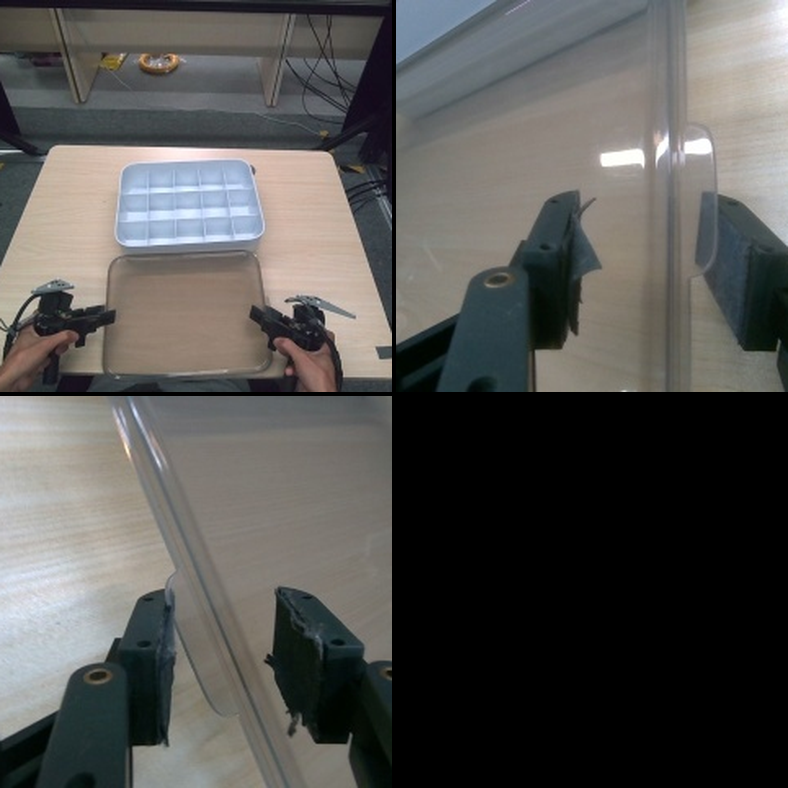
> What's the range from the camera to the tray at <402, 33>?
23.3 centimetres, roughly.
> Estimate how far from the lens point <770, 69> is.
It's about 13.6 centimetres away.
> What is the distance between the camera and point <774, 221>?
Looks like 11.2 centimetres.
> i need the depth for point <471, 89>
Estimated at 27.5 centimetres.
